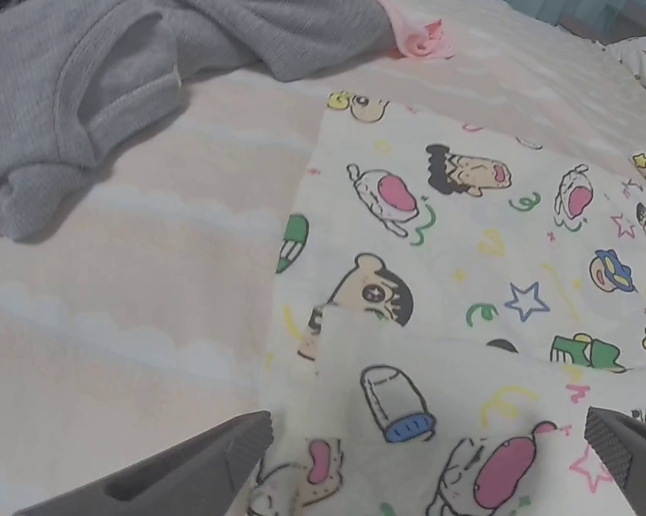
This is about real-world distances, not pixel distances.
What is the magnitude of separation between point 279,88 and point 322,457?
27.0 cm

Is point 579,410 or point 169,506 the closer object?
point 169,506

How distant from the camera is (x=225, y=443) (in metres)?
0.078

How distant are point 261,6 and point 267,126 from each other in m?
0.120

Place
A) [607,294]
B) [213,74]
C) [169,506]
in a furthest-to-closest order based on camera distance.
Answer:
[213,74] → [607,294] → [169,506]

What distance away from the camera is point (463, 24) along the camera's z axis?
489 mm

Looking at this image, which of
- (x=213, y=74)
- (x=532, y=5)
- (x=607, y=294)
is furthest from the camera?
(x=532, y=5)

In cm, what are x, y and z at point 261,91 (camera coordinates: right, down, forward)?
(-5.7, -13.5, 26.7)

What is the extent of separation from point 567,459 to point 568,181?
0.191 meters

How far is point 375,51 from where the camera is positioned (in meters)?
0.329

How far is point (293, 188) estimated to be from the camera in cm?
20.0

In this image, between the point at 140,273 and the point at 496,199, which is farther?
the point at 496,199

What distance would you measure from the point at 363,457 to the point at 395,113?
21.5 centimetres

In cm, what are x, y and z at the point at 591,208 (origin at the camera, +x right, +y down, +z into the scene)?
(19.6, -3.8, 19.3)

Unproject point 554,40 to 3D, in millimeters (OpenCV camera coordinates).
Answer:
(568, -594, 635)

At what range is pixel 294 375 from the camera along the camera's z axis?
12.8 cm

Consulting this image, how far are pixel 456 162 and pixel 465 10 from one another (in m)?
0.670

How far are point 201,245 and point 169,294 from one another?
0.030 m

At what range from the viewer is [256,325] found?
14.9cm

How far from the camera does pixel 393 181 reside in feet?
0.663

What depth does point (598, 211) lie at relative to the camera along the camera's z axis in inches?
7.54

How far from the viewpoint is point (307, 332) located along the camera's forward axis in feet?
0.460

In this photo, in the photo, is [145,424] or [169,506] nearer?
[169,506]
